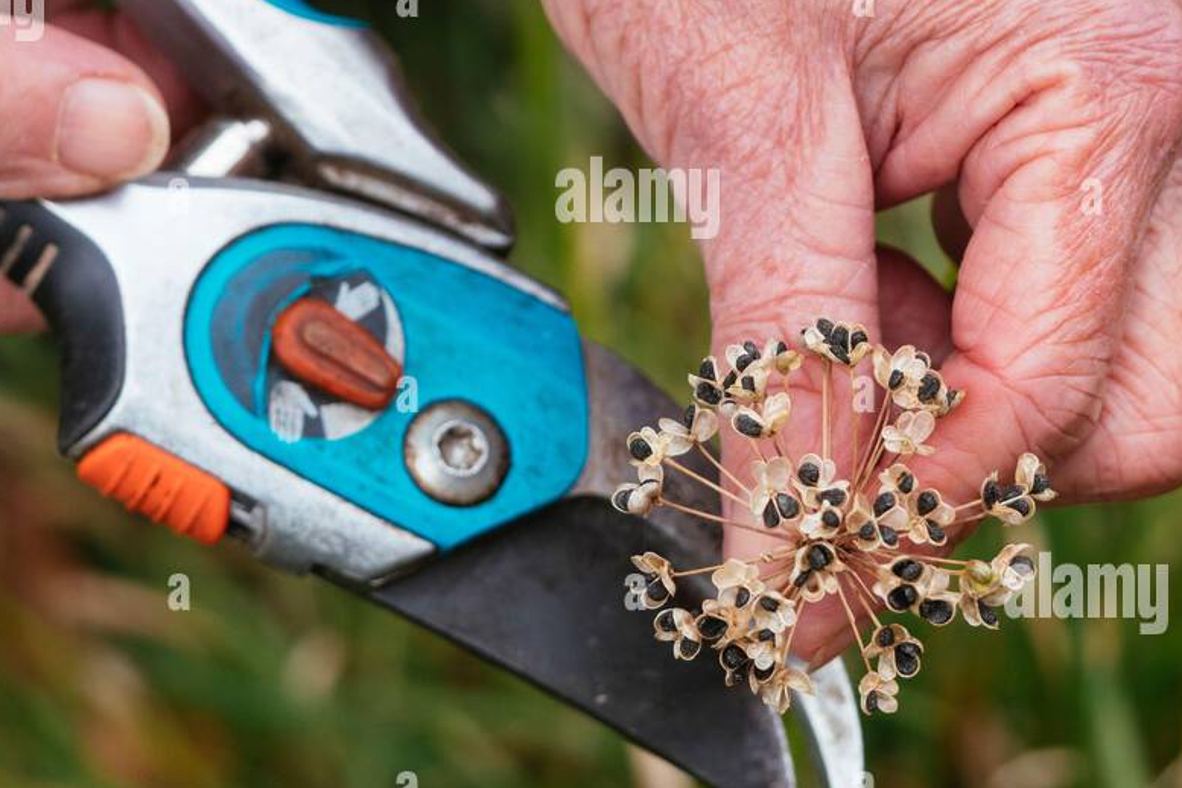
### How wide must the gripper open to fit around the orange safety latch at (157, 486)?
0.9 cm

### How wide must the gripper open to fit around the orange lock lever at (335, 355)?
1.1 cm

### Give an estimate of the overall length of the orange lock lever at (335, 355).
1.9 cm

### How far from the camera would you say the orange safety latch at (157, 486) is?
36.3 cm

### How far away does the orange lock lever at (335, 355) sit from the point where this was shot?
36.7 cm

